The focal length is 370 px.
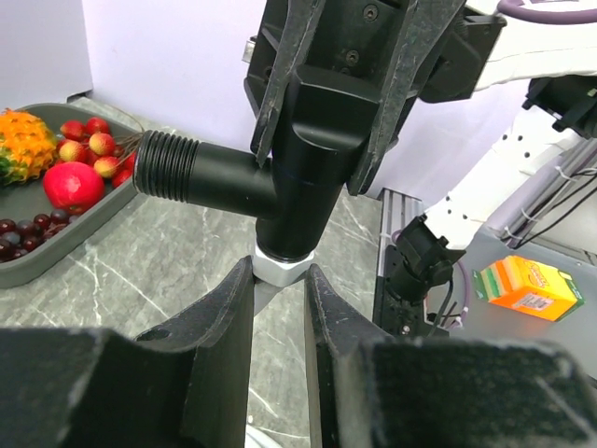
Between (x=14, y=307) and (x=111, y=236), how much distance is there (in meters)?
0.153

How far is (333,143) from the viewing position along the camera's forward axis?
0.096m

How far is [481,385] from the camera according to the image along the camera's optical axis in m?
0.031

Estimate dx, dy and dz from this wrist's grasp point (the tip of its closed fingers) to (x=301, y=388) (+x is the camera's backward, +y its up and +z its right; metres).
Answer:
(-0.311, -0.188, 0.012)

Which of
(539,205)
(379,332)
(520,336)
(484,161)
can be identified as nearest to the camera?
(379,332)

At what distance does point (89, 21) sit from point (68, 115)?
0.239 meters

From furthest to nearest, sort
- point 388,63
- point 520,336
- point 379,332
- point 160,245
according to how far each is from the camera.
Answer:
point 520,336
point 160,245
point 388,63
point 379,332

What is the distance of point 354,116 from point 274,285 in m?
0.070

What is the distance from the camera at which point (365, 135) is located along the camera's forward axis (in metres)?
0.097

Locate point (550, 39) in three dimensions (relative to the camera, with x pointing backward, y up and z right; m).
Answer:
(-0.287, 0.148, 0.201)

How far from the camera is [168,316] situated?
1.593ft

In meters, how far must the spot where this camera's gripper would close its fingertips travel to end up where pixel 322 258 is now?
0.489

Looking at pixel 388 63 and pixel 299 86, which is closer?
pixel 299 86

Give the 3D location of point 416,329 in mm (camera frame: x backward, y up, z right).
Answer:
(-561, -158, 184)

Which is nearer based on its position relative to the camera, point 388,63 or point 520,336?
point 388,63

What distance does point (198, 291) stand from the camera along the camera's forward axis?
1.720 ft

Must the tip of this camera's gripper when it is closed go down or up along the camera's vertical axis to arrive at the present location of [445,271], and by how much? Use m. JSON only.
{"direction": "down", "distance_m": 0.046}

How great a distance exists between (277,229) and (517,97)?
714mm

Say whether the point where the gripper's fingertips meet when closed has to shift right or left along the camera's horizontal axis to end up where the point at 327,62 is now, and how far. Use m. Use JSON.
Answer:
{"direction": "right", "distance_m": 0.019}

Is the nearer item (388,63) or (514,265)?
(388,63)

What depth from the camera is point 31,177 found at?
1.850 ft

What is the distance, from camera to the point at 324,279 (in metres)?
0.120

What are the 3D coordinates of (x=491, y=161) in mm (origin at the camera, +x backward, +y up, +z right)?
(-443, 79, 237)

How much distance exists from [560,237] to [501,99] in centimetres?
42.1

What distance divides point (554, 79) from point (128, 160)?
23.76 inches

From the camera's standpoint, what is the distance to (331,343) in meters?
0.070

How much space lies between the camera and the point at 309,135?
0.095 meters
